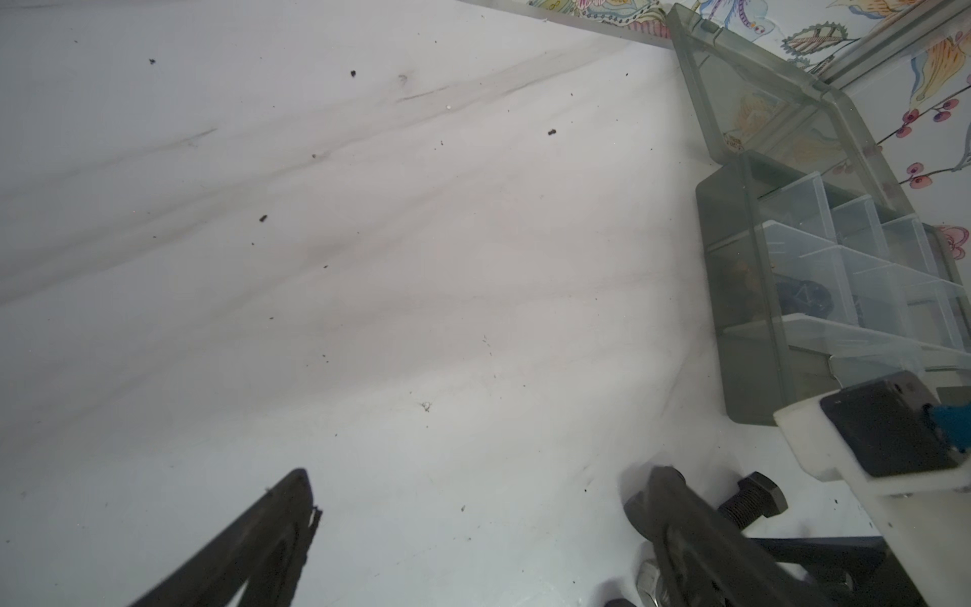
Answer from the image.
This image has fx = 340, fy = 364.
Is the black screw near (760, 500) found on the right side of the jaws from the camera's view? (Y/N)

Y

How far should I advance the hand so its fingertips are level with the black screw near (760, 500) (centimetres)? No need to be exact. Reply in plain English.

8 cm.

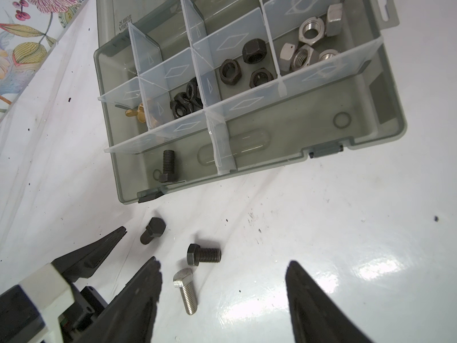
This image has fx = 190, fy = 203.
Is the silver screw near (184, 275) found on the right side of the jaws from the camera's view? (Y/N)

N

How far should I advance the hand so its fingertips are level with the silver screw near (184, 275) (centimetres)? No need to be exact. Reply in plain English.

10 cm.

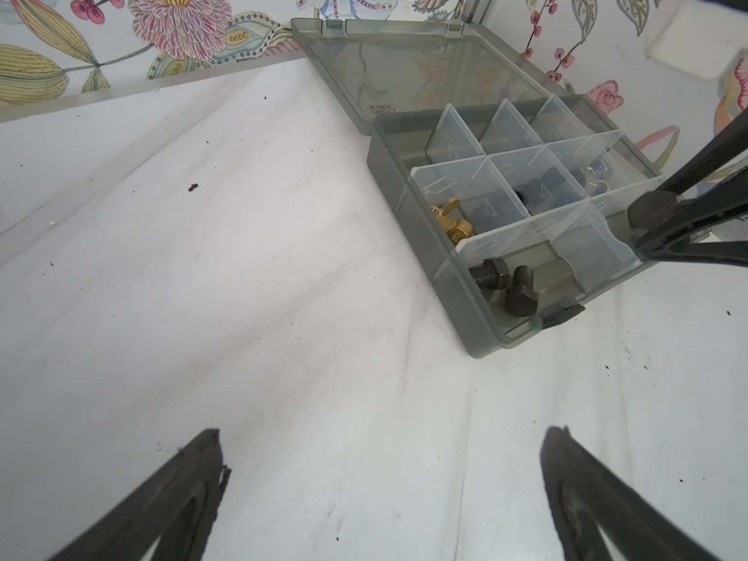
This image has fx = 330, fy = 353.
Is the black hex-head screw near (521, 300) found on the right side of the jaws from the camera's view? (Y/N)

Y

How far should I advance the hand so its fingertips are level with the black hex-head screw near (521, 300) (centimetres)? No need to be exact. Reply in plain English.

15 cm.

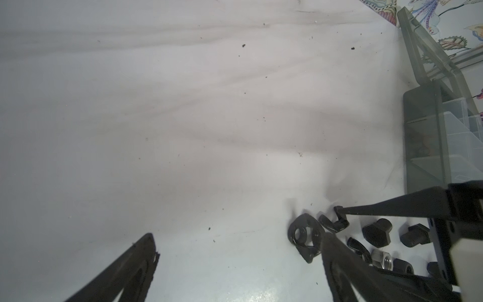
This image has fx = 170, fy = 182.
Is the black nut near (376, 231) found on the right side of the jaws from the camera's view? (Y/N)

Y

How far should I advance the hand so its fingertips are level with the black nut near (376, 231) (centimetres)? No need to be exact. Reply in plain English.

8 cm.

